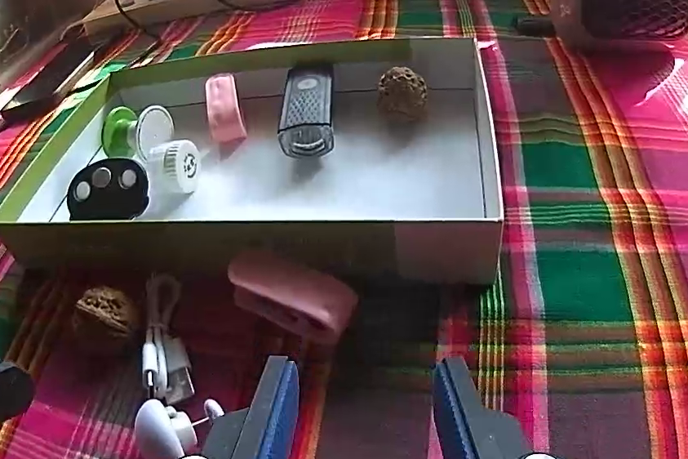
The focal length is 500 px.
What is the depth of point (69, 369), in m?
0.186
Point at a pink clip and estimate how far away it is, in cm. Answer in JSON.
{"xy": [221, 90], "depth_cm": 27.3}
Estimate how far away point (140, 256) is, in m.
0.203
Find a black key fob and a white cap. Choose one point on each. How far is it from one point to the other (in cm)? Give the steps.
Black key fob: pixel (108, 189), depth ≈ 23.4 cm
White cap: pixel (170, 164), depth ≈ 23.1 cm
Gap in the image plane ≈ 3.9 cm
Depth gap = 23.4 − 23.1 = 0.3 cm
Distance = √(gap in the image plane² + depth gap²) = √(3.9² + 0.3²) = 3.9 cm
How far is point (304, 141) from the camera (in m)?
0.246
